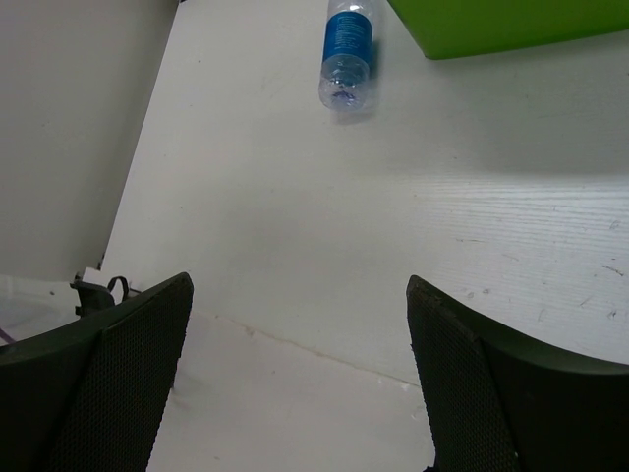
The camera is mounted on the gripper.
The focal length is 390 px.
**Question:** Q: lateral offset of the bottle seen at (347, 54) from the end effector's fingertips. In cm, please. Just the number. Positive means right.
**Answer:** 4.4

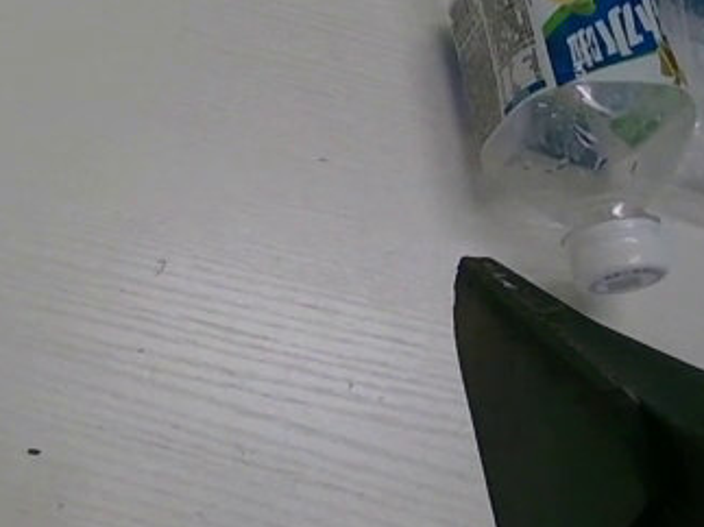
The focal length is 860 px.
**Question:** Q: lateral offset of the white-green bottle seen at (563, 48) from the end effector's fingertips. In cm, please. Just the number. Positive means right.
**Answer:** 11.0

